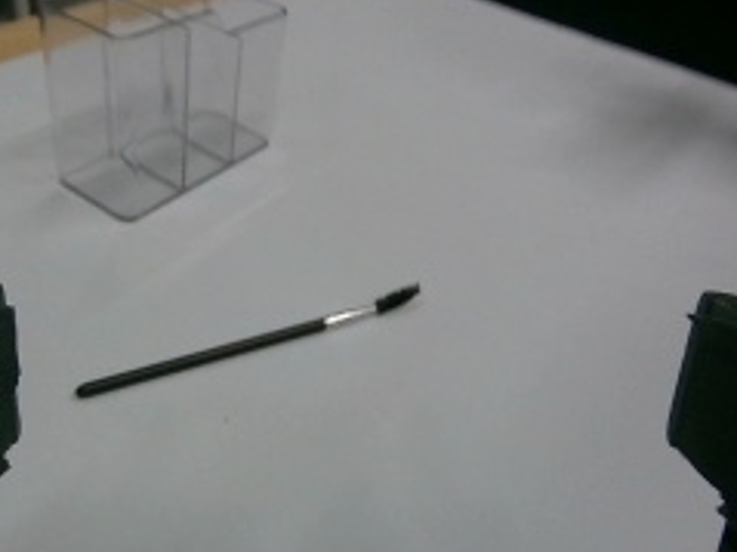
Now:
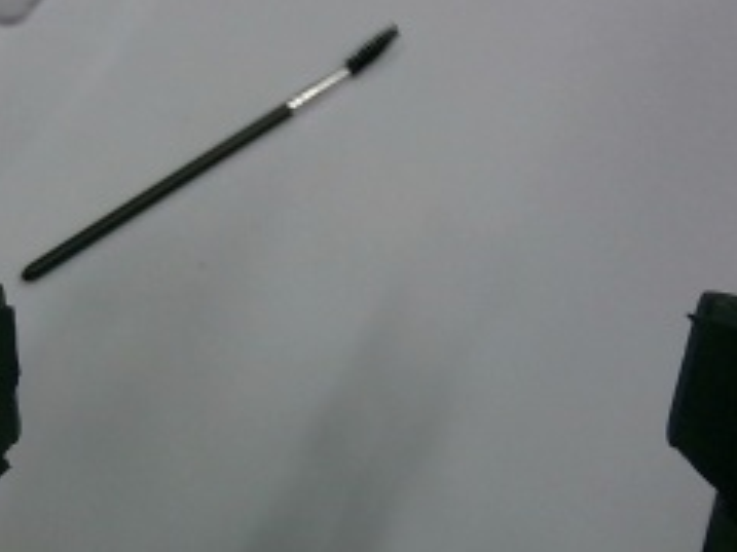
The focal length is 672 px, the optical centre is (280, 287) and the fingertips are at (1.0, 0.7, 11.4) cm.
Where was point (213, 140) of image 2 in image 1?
[258, 331]
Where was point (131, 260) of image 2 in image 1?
[169, 402]
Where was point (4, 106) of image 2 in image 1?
[102, 273]
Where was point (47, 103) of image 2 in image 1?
[136, 278]
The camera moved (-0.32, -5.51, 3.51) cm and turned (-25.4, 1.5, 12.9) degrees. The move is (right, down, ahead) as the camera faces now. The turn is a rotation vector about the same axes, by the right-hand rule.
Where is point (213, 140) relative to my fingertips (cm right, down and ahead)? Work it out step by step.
Match in image 1: (258, 331)
Lens distortion: small
Without the rotation = (258, 331) rotated by (25.4, -1.5, -12.9) degrees = (214, 29)
Disparity in y = 29 - 140 = -111 px
Pixels from centre = 29 - 287 = -258 px
Depth = (focal length · move down - pixels from centre · move ahead) / disparity = (672 · (-5.51) - (-258) · 3.51) / (-111) = (-3702.72 - (-905.58)) / (-111) = -2797.14 / (-111) = 25.2 cm
Right of the camera = (x - centre x) · depth / focal length = (213 - 280) · 25.2 / 672 = -2.5 cm
Down from the camera = (y - centre y) · depth / focal length = (140 - 287) · 25.2 / 672 = -5.5 cm
Offset = (right, down, depth) - fingertips = (-2.5, -5.5, 25.2) - (1.0, 0.7, 11.4) = (-3.5, -6.2, 13.8) cm
Between the fingers? no
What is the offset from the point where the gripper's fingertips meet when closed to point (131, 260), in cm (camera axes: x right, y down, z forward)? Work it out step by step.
Match in image 1: (169, 402)
Lens distortion: small
Without the rotation = (169, 402) rotated by (25.4, -1.5, -12.9) degrees = (144, 126)
Disparity in y = 126 - 260 = -134 px
Pixels from centre = 126 - 287 = -161 px
Depth = (focal length · move down - pixels from centre · move ahead) / disparity = (672 · (-5.51) - (-161) · 3.51) / (-134) = (-3702.72 - (-565.11)) / (-134) = -3137.61 / (-134) = 23.4 cm
Right of the camera = (x - centre x) · depth / focal length = (131 - 280) · 23.4 / 672 = -5.2 cm
Down from the camera = (y - centre y) · depth / focal length = (260 - 287) · 23.4 / 672 = -0.9 cm
Offset = (right, down, depth) - fingertips = (-5.2, -0.9, 23.4) - (1.0, 0.7, 11.4) = (-6.2, -1.6, 12.0) cm
Between the fingers? no
